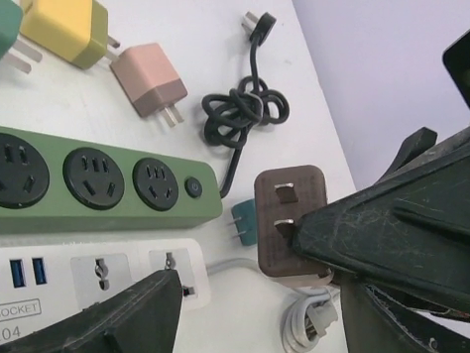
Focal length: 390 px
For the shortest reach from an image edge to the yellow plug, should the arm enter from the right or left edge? left
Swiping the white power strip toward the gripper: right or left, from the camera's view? right
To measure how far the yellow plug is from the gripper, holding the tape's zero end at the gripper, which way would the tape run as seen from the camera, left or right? left
